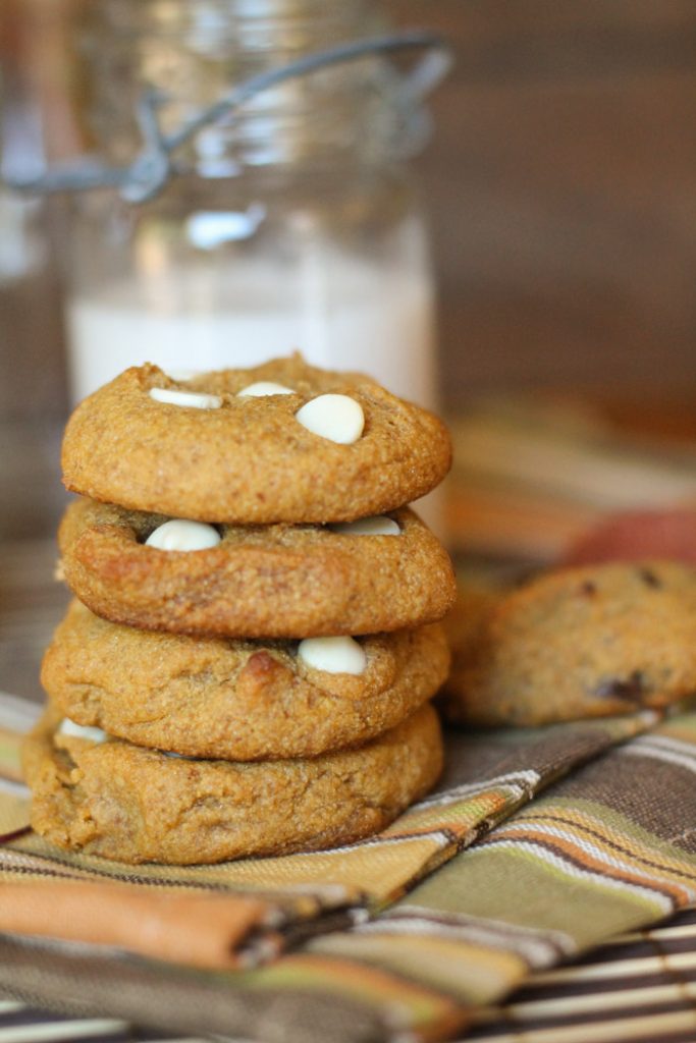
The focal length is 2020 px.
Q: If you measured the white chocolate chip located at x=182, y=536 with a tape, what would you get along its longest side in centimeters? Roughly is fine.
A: 1 centimetre
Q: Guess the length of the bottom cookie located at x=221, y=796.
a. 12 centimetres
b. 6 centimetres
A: b. 6 centimetres
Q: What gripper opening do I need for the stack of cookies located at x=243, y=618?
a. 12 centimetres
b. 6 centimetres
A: b. 6 centimetres
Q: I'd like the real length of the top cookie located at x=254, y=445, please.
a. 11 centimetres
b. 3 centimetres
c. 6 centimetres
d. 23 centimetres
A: c. 6 centimetres
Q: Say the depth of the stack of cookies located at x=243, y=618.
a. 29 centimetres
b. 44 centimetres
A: a. 29 centimetres
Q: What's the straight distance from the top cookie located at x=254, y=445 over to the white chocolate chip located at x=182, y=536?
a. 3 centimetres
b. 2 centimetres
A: b. 2 centimetres
